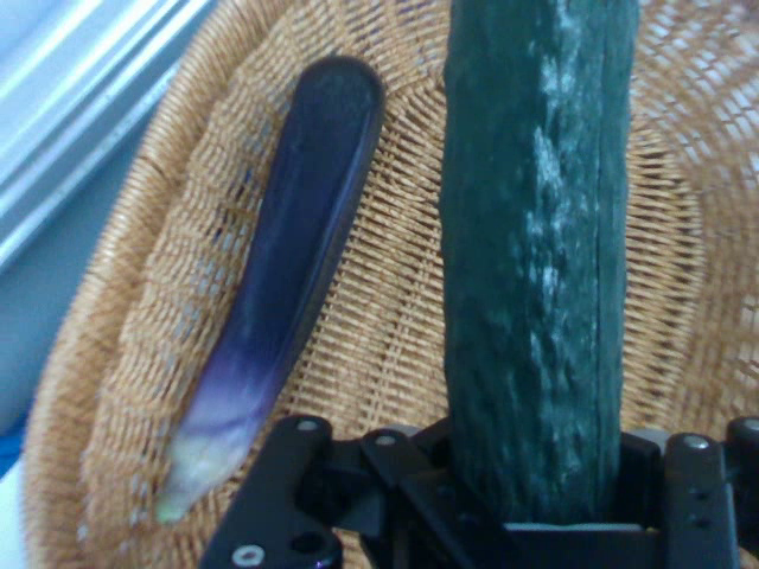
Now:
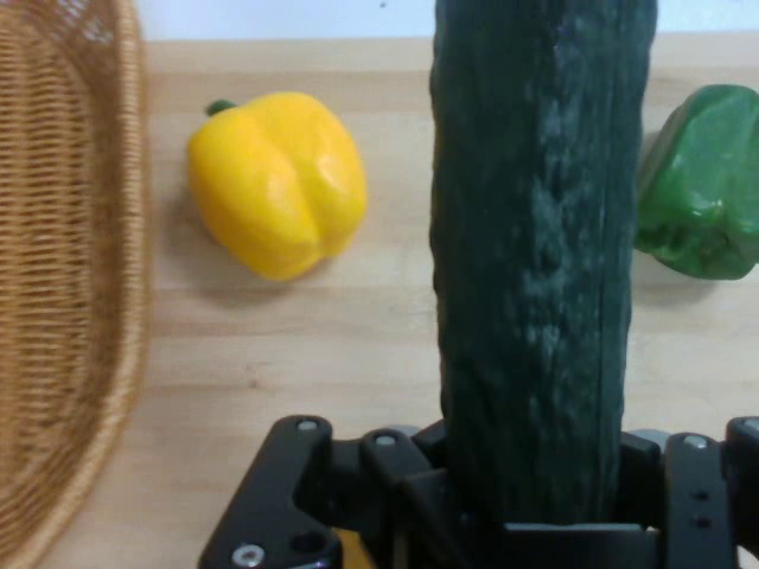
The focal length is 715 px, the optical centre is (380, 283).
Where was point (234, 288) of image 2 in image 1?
out of view
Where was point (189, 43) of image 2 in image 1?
out of view
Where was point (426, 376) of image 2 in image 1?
out of view
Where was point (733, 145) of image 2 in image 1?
out of view
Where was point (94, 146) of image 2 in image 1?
[702, 307]
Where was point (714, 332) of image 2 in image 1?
out of view
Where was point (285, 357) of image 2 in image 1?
out of view
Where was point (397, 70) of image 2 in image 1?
out of view
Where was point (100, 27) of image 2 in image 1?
out of view
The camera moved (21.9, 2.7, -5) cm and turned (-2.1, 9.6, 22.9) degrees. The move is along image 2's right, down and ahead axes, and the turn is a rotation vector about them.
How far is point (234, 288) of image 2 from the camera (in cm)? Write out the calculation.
In image 1: out of view, so can't triangulate
Depth ~ 35.7 cm
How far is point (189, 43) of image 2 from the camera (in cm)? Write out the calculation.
In image 1: out of view, so can't triangulate
Depth ~ 38.6 cm
